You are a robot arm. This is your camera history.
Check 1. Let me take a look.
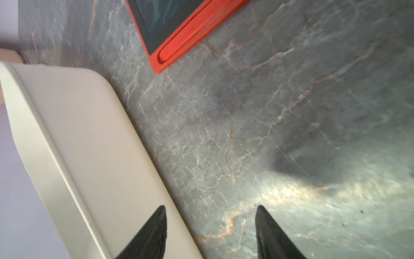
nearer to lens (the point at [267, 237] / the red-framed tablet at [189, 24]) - The point at [267, 237].
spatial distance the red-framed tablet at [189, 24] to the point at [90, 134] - 0.13 metres.
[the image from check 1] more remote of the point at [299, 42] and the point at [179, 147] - The point at [179, 147].
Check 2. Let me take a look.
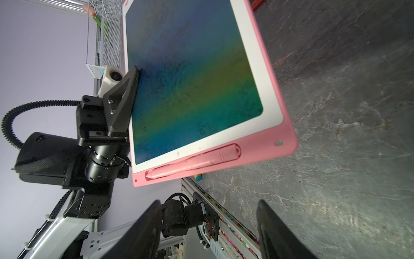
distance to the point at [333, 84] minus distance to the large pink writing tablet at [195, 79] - 0.05 metres.
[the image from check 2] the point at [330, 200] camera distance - 0.17 metres.
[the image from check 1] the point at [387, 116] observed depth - 0.07 metres.
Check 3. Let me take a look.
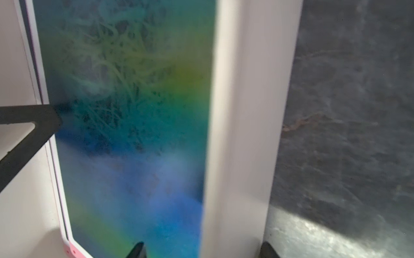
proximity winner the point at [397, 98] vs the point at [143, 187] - The point at [397, 98].
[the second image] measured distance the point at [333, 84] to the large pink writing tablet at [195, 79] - 0.17 metres.
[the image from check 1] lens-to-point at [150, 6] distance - 0.13 metres.
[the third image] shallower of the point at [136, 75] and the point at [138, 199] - The point at [136, 75].
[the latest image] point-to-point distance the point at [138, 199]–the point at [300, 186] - 0.09 metres.
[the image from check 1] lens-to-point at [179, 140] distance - 0.16 metres.
